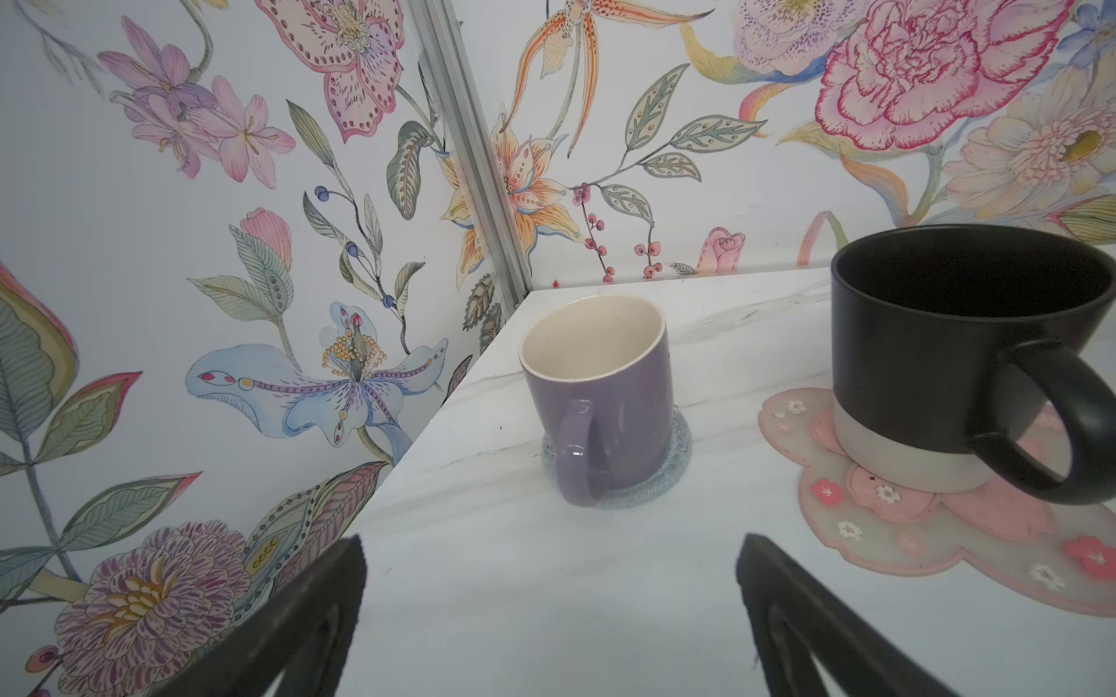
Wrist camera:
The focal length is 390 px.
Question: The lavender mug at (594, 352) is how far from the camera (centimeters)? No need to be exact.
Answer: 28 centimeters

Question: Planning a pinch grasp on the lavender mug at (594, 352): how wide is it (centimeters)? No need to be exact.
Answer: 7 centimeters

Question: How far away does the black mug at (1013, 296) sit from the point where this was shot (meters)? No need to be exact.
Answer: 0.18 meters

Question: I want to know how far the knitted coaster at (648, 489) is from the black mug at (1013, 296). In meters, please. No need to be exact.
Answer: 0.20 meters

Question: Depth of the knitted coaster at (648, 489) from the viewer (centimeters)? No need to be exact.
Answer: 24 centimeters

